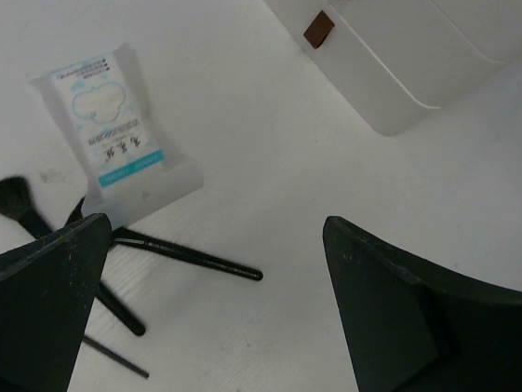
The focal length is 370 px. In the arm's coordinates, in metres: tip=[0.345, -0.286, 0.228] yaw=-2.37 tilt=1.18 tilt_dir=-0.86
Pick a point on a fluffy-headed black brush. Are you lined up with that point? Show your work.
Fluffy-headed black brush: pixel (6, 196)
Going straight down, the gripper lands at: (192, 262)
Offset right in the picture ≈ -0.170 m
Offset up in the picture ≈ 0.054 m
Picture right, in the arm's axes = (cos(yaw), sin(yaw)) = (cos(-2.37), sin(-2.37)) = (-0.717, -0.697)
Picture up, in the arm's axes = (-sin(yaw), cos(yaw)) = (0.697, -0.717)
Move = offset right · picture right + offset up · picture up = -0.170 · (-0.717, -0.697) + 0.054 · (0.697, -0.717) = (0.160, 0.080) m
New position = tip + move = (0.345, -0.286) + (0.160, 0.080) = (0.505, -0.206) m
Length of the move = √(0.160² + 0.080²) = 0.179 m
Lined up (within 0.02 m)? 0.179 ≥ 0.02, so no
